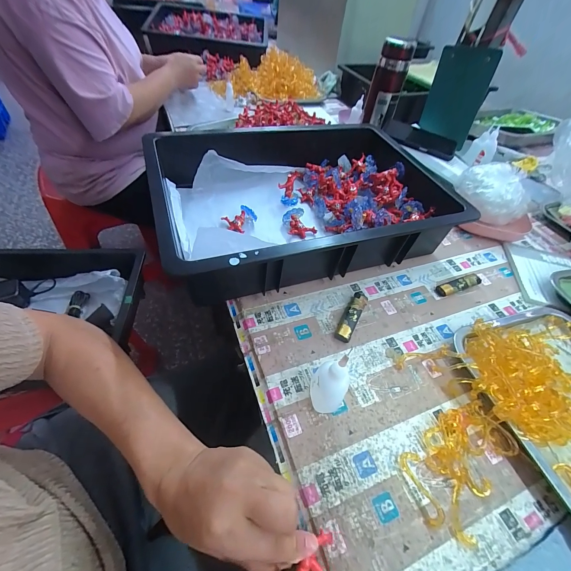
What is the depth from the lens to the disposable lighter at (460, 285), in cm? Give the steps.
Edge pixels: (435, 293), (479, 277)
Actual size across the line of sight ≈ 7.3 cm
Size in pixels = sqrt((479 - 435)^2 + (293 - 277)^2) = 47 px
Focal length ≈ 290 px
Distance from the camera = focal length * actual size / size in pixels = 290 * 7.3 / 47 = 45.0 cm
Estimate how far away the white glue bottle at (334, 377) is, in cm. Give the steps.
Edge pixels: (353, 348), (316, 411)
Actual size across the line of sight ≈ 7.1 cm
Size in pixels = sqrt((353 - 316)^2 + (411 - 348)^2) = 73 px
Distance from the camera = focal length * actual size / size in pixels = 290 * 7.1 / 73 = 28.2 cm
